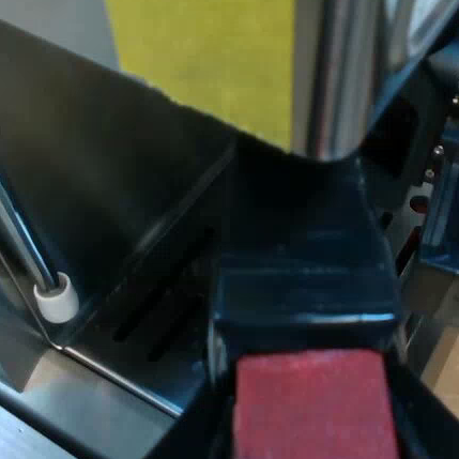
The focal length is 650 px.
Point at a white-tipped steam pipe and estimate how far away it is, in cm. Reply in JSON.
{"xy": [56, 297], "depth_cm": 22.2}
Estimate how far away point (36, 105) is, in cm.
18.8
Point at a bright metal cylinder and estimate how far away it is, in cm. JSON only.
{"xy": [342, 81], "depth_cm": 7.5}
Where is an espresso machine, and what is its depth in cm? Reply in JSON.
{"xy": [92, 179], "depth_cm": 22.7}
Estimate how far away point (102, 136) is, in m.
0.22
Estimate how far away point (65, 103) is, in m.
0.20
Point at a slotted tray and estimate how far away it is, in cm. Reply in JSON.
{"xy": [161, 322], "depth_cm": 25.7}
